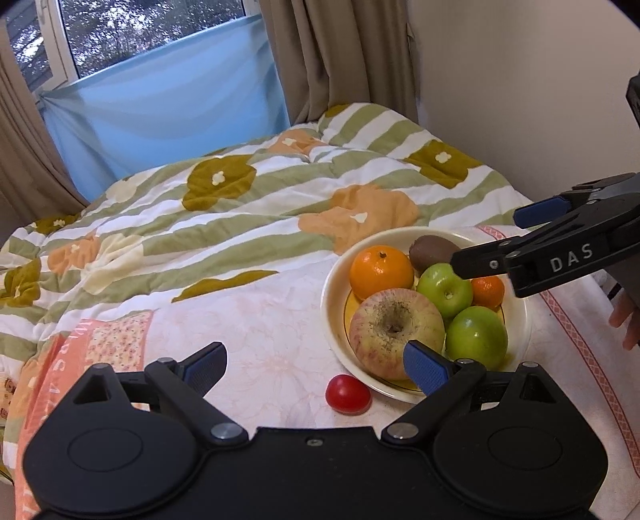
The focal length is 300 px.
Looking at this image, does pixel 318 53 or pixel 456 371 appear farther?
pixel 318 53

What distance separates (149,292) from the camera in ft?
2.201

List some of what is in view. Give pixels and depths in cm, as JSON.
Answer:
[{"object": "bedspread", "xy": [248, 320], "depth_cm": 31.1}, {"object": "small red fruit", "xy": [347, 394], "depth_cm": 22.0}]

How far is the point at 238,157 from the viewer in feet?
2.909

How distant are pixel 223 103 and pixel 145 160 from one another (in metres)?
0.474

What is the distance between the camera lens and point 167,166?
3.149ft

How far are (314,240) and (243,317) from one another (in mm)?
365

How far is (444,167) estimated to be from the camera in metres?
0.768

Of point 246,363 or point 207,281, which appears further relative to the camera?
point 207,281

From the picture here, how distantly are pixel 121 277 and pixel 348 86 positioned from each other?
1076 mm

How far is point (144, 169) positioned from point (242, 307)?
1.313 metres

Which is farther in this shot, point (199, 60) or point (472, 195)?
point (199, 60)

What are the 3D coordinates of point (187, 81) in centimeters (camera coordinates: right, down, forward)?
(-57.4, -88.9, 104.7)

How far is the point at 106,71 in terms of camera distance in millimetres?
854

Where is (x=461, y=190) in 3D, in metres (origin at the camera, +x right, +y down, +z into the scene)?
(0.383, -0.229, 0.687)

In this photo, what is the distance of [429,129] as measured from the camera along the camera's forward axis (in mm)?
1226

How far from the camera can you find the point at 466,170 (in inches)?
28.05

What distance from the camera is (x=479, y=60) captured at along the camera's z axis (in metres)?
0.710
